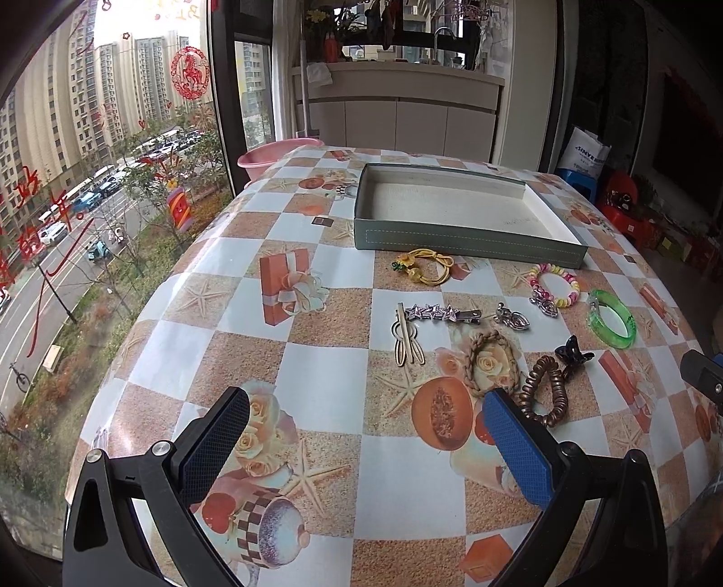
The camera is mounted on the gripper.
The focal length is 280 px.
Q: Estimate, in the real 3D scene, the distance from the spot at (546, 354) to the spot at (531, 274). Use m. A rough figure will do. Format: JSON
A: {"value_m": 0.10}
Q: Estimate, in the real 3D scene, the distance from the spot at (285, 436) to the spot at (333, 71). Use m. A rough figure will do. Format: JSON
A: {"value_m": 1.66}
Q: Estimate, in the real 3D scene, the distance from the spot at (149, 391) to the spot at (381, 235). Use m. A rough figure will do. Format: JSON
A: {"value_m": 0.26}
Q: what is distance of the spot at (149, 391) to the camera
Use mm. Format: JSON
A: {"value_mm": 158}
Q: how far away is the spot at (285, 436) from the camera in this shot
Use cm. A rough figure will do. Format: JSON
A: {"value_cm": 16}
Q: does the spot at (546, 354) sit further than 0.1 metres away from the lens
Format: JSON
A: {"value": true}
